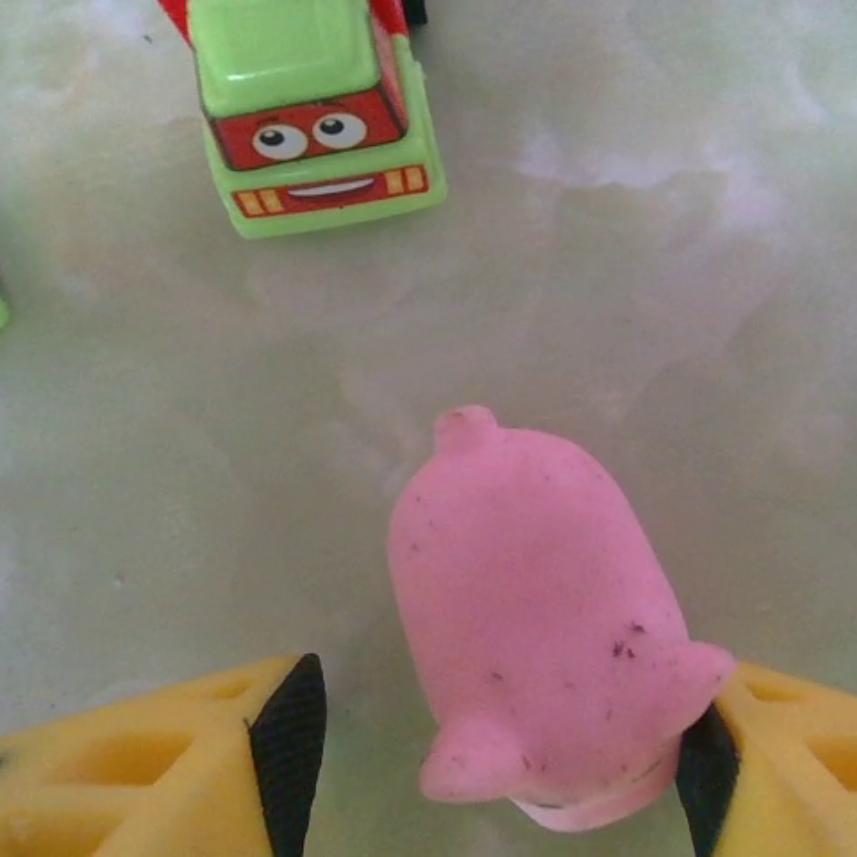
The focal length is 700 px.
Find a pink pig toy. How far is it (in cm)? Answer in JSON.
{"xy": [565, 677], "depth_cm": 7.3}
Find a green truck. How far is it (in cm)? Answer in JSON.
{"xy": [311, 84], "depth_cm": 7.6}
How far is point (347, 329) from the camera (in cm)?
10.1
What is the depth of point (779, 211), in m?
0.100
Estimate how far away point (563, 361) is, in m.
0.100
